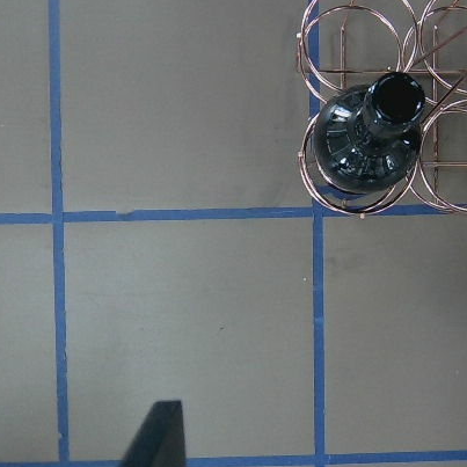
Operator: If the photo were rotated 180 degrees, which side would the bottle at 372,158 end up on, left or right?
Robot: left
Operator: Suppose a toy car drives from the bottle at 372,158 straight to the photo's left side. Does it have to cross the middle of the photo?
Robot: yes
